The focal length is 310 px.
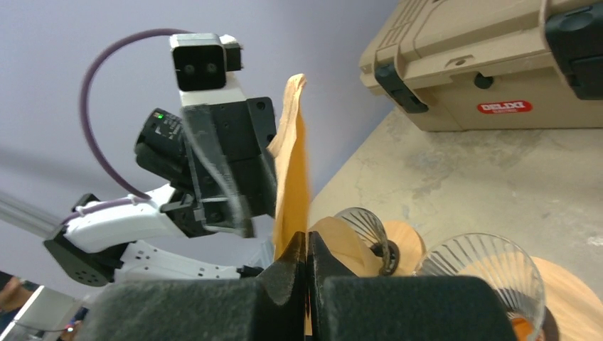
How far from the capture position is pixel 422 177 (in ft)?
1.889

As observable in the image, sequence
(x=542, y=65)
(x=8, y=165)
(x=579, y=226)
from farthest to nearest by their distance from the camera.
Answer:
(x=8, y=165) > (x=579, y=226) > (x=542, y=65)

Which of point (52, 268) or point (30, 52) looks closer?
point (30, 52)

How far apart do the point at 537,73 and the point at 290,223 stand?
0.404 metres

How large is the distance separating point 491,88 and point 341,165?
43.5 cm

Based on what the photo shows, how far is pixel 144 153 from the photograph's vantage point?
33.0cm

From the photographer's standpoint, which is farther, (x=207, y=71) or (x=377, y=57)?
(x=377, y=57)

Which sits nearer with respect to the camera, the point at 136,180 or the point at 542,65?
the point at 542,65

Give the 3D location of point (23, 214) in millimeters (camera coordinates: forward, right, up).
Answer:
(623, -579, -81)

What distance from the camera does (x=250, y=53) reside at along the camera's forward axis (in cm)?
67.7

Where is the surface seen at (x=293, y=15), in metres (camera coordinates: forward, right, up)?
(0.671, -0.031, 0.347)

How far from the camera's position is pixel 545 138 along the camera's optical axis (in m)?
0.446

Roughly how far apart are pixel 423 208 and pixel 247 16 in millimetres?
523

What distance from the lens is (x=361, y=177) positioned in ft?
2.323

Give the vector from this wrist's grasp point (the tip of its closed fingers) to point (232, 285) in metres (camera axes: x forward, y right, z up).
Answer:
(-0.114, -0.006, 0.014)

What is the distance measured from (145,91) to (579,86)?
27.53 inches

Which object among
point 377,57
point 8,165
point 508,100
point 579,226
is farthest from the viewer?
point 8,165

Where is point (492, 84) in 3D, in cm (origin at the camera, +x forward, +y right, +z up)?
(42.1, 25.4, 12.5)

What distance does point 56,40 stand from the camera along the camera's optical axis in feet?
1.843

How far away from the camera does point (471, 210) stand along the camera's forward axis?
0.466 meters

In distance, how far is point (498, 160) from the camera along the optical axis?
0.482m

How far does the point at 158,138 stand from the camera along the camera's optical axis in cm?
32.2

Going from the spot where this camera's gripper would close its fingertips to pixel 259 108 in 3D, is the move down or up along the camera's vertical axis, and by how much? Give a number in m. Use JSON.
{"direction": "up", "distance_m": 0.084}

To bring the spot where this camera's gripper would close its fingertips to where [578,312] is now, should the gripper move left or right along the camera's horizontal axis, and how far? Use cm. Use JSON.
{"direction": "right", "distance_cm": 18.8}

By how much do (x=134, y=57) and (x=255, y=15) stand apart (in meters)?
0.260

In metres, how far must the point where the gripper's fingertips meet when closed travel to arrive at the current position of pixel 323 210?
0.598

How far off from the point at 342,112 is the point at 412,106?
0.281 metres
